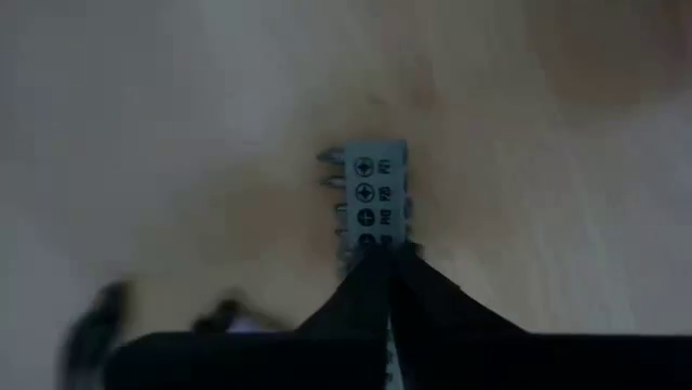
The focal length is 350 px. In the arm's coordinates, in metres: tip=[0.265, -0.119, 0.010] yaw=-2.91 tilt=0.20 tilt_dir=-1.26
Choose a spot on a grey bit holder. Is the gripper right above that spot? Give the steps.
Grey bit holder: pixel (372, 195)
Where the gripper would land: (382, 247)
Offset right in the image ≈ -0.004 m
Offset up in the image ≈ 0.019 m
Image right, in the arm's axes = (cos(yaw), sin(yaw)) = (cos(-2.91), sin(-2.91)) = (-0.973, -0.230)
Image up, in the arm's axes = (-sin(yaw), cos(yaw)) = (0.230, -0.973)
Move = offset right × image right + offset up × image up = -0.004 × (-0.973, -0.230) + 0.019 × (0.230, -0.973) = (0.008, -0.018) m
Target = tip + move = (0.265, -0.119) + (0.008, -0.018) = (0.273, -0.137) m
Length of the move = √(0.008² + (-0.018)²) = 0.01970 m
Lined up (within 0.02 m)? 0.01970 < 0.02, so yes
